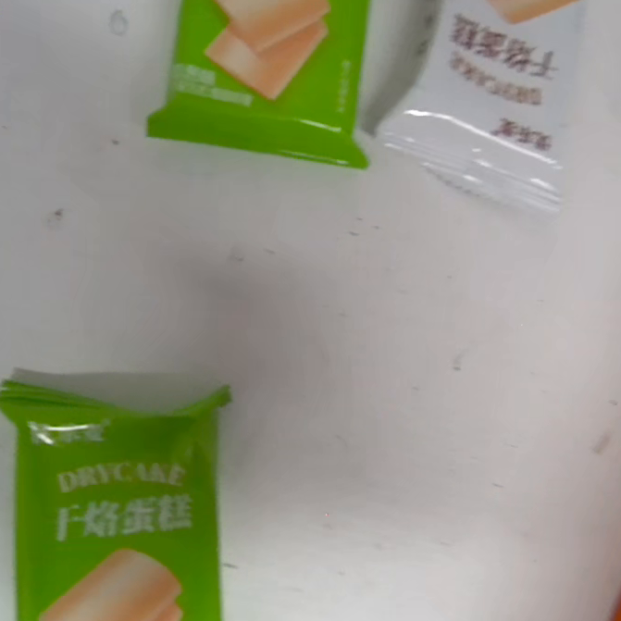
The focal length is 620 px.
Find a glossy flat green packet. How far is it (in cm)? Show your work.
Position in the image: (115, 566)
Edge pixels: (16, 559), (218, 554)
Size in the image = √((218 − 16)² + (559 − 554)²) = 202 px
True size ≈ 4.3 cm
Depth = focal length × true size ÷ size in the image = 620 × 4.3 ÷ 202 = 13.2 cm
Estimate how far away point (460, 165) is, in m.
0.166
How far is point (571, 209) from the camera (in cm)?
18.1
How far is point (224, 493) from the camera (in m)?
0.158
